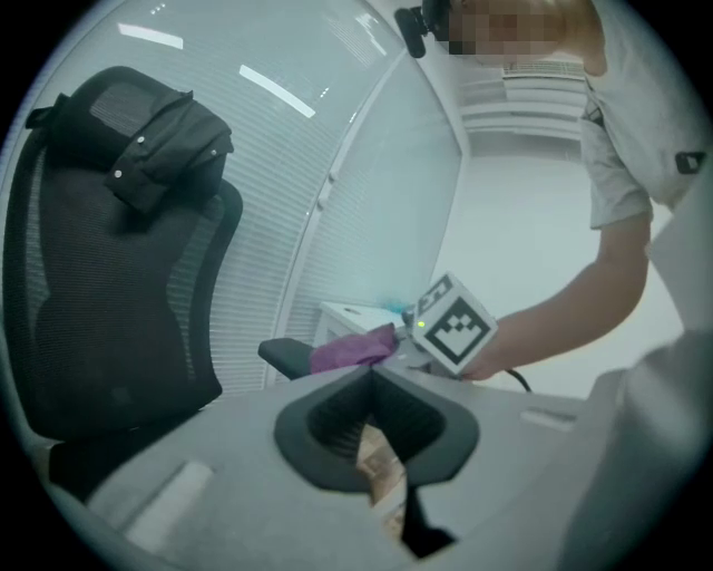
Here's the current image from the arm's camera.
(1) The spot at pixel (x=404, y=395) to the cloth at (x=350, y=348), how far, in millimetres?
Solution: 146
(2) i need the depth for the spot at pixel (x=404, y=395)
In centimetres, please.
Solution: 7.2
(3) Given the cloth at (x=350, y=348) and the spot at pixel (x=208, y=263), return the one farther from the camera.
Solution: spot at pixel (x=208, y=263)
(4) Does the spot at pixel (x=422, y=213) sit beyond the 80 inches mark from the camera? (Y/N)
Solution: N.
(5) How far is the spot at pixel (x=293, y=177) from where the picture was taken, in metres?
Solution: 0.471
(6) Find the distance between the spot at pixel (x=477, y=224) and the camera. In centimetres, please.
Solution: 128.7
